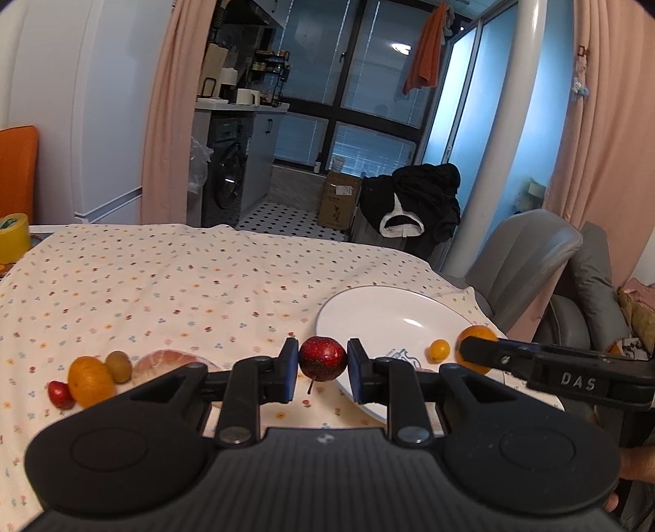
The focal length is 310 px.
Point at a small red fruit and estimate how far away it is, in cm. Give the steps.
Pixel: (322, 357)
Edge pixels: (315, 336), (329, 380)
Size in the image = sqrt((329 - 315)**2 + (380 - 336)**2) = 46 px
Physical size ~ 2.2 cm
Depth = focal length * physical size / size in the image = 310 * 2.2 / 46 = 14.8 cm
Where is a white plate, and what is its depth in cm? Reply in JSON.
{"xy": [368, 305], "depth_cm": 34.9}
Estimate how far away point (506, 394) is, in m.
0.071
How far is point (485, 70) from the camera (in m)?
1.279
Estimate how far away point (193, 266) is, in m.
0.377
